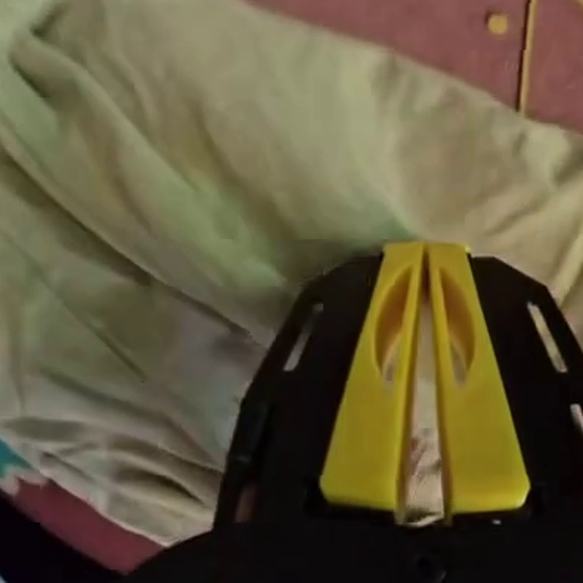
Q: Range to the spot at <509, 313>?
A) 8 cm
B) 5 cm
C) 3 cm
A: A
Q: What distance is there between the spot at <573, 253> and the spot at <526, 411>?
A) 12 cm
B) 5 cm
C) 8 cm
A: A
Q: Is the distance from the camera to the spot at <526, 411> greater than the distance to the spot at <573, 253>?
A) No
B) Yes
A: A
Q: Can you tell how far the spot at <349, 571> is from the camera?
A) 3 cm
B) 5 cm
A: B
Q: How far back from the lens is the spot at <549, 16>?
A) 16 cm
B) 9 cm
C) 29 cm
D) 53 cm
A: A
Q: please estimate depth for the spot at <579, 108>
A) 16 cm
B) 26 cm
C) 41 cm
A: A
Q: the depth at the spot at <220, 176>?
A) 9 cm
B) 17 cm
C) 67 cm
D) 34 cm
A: B
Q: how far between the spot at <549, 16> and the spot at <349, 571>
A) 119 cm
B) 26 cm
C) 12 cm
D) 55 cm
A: B
